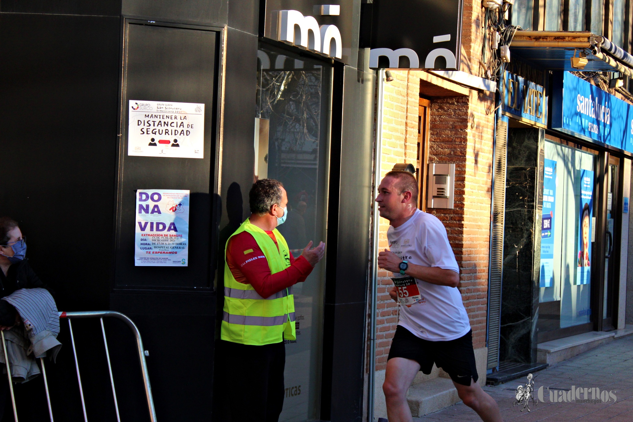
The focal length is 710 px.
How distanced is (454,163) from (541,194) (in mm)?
2326

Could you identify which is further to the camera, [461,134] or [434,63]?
[461,134]

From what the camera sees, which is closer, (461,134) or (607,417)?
(607,417)

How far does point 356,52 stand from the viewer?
20.9 ft

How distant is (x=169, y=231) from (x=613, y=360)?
7.97 metres

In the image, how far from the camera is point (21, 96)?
493 cm

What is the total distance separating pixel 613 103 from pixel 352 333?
831 cm

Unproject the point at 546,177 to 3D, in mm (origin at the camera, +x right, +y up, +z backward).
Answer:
(3447, 502, -10641)

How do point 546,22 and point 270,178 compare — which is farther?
point 546,22

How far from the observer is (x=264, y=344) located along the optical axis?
4742 mm

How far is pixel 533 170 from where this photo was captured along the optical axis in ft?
32.2

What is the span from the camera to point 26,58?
4926 millimetres

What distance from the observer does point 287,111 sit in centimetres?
600

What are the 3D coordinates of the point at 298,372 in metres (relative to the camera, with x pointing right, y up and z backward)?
(-0.15, -1.38, -6.08)

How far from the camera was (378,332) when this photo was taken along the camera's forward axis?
6.79 meters

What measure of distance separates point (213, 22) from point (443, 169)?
13.0 ft

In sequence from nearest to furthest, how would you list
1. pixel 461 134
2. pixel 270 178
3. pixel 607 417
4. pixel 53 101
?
pixel 53 101
pixel 270 178
pixel 607 417
pixel 461 134

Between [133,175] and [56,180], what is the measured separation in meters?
0.53

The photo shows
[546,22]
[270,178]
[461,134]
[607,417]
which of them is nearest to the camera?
[270,178]

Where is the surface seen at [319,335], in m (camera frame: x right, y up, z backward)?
(0.03, -1.09, -6.24)

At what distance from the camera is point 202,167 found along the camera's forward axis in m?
5.09

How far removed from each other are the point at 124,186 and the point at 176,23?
120cm

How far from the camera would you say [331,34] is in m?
6.04
